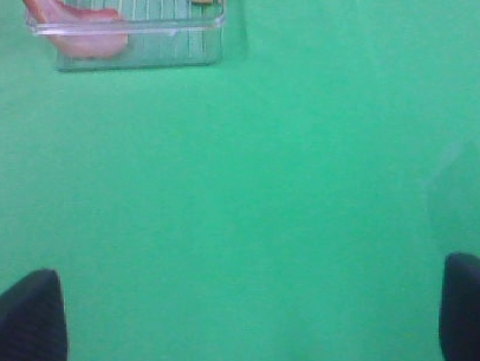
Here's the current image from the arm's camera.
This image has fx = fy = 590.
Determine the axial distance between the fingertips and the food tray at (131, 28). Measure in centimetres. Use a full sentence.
The approach-axis offset between the TCP and the food tray at (131, 28) is 30.0 centimetres.

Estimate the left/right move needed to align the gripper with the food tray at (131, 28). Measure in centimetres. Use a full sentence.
For the fingers to line up with the food tray at (131, 28), the hand should shift 6.9 centimetres to the left.

